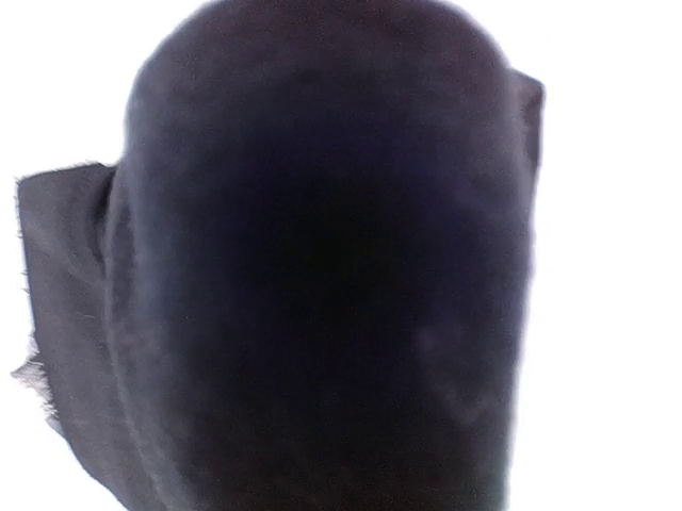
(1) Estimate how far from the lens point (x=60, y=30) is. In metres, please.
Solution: 0.191 metres, roughly.
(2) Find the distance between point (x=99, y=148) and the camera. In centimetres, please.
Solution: 22.2 centimetres from the camera.
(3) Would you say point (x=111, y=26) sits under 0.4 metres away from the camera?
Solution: Yes.
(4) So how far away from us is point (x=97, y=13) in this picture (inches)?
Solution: It's roughly 8.0 inches from the lens.
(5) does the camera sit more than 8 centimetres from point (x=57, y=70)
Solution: Yes.
